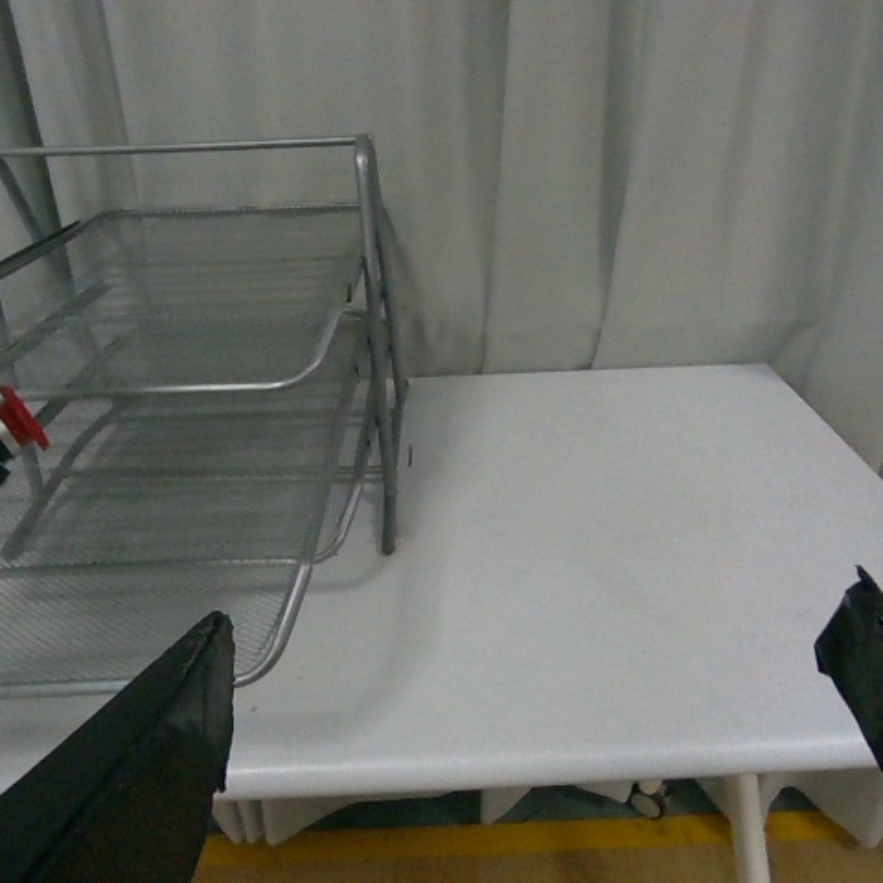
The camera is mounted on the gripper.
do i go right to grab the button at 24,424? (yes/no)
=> No.
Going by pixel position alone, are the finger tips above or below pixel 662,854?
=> In the frame, the finger tips are above pixel 662,854.
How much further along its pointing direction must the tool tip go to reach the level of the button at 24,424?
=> About 24.0 cm along the axis.
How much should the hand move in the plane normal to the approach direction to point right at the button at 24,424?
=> The gripper should go 21.5 cm left and 9.8 cm down.
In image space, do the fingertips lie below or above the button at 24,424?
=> The fingertips appear below the button at 24,424 in the image.
